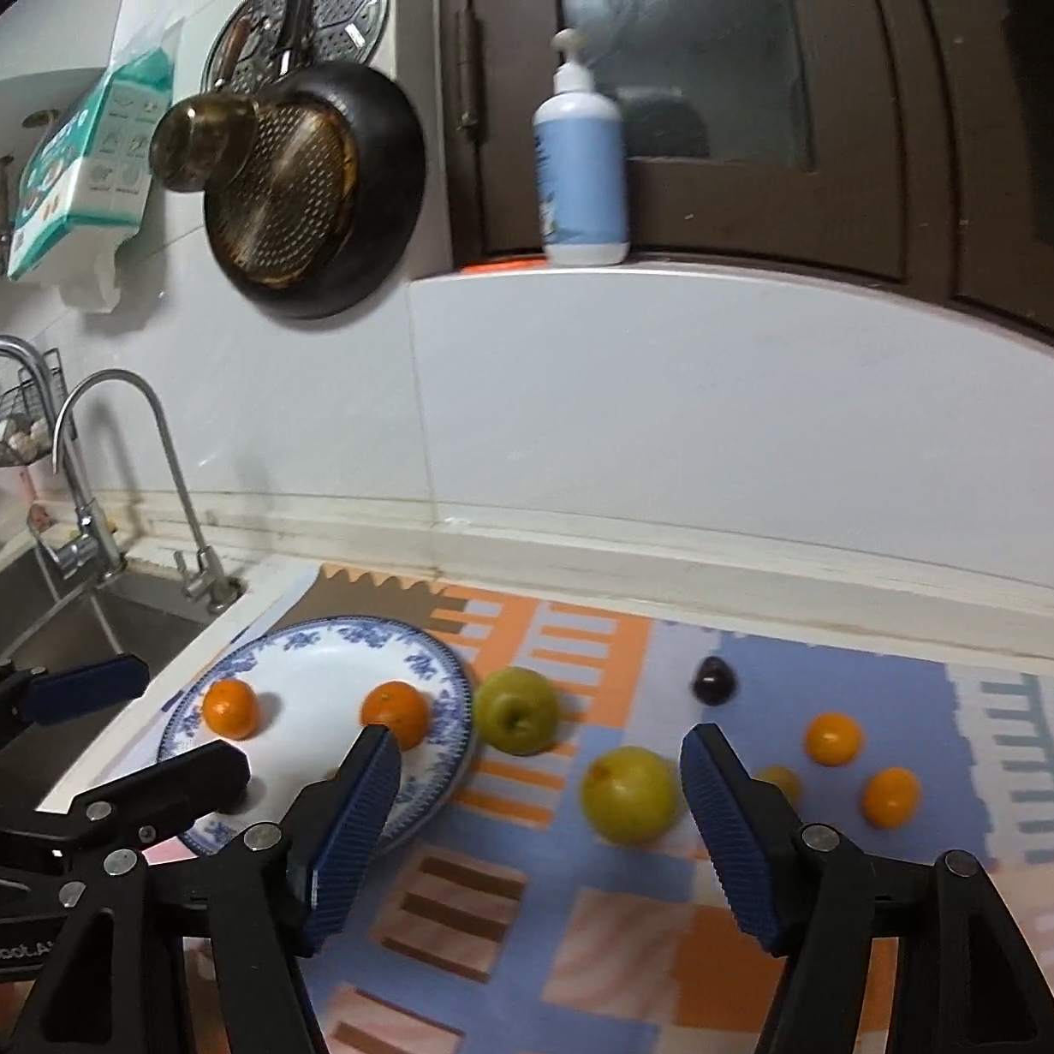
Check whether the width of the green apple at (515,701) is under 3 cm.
No
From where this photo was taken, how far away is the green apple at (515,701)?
The camera sees the green apple at (515,701) at a depth of 27.4 cm.
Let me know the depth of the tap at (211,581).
The tap at (211,581) sits 44.3 cm from the camera.
